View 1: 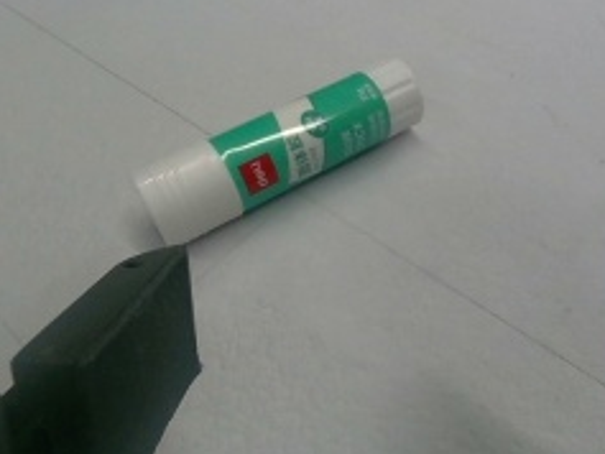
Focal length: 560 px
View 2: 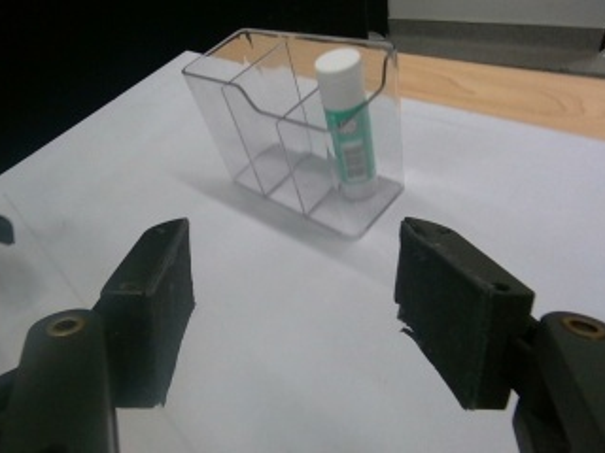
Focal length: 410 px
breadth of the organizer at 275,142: 12.9 centimetres
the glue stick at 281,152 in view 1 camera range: 17.2 centimetres
